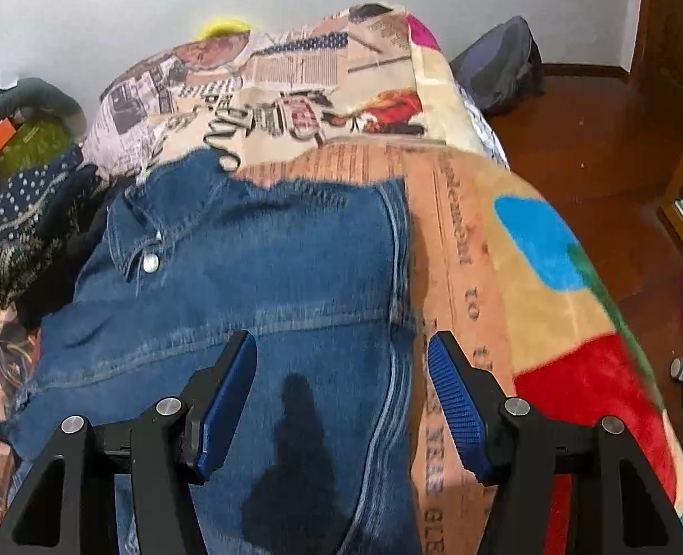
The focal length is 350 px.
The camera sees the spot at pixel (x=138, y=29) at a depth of 101.5 centimeters.
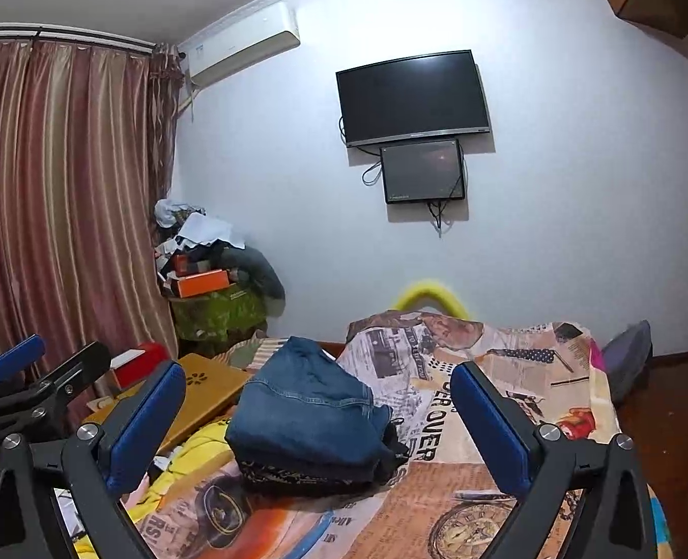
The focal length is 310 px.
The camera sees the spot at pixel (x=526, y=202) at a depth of 130.8 centimeters.
